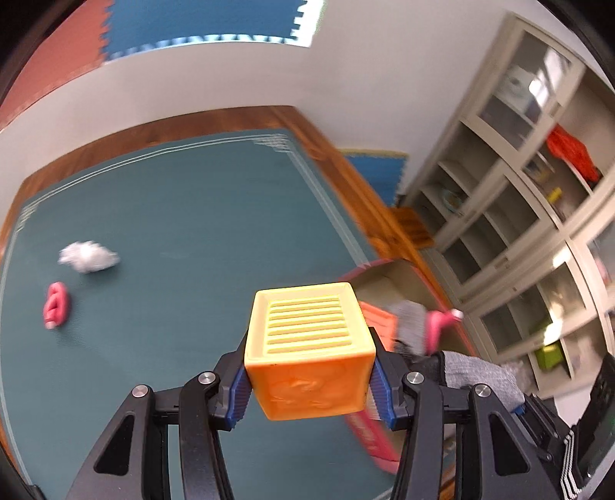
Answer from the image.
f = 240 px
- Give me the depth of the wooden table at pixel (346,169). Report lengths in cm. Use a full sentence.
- The distance from the camera to the wooden table at pixel (346,169) is 49.2 centimetres.
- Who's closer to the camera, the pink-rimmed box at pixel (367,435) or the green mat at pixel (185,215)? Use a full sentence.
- Of the pink-rimmed box at pixel (367,435) and the green mat at pixel (185,215), the lower depth value goes to the pink-rimmed box.
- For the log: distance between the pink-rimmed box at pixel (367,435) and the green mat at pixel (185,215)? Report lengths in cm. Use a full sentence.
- The vector from the pink-rimmed box at pixel (367,435) to the green mat at pixel (185,215) has a length of 38.8 centimetres.
